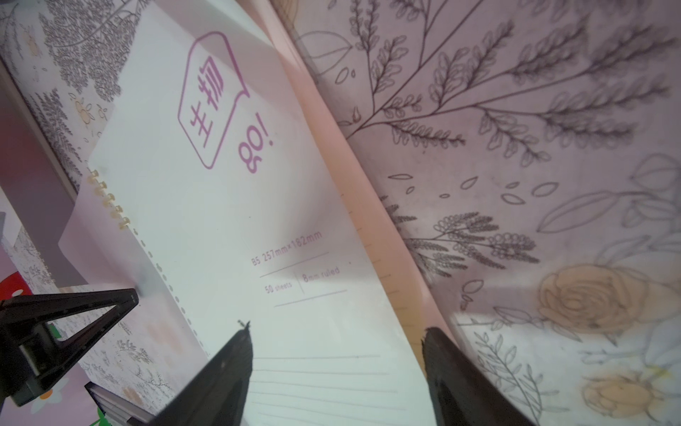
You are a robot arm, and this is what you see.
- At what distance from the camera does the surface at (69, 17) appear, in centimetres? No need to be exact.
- 14 cm
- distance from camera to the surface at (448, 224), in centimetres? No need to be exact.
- 9 cm
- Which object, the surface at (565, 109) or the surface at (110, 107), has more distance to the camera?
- The surface at (110, 107)
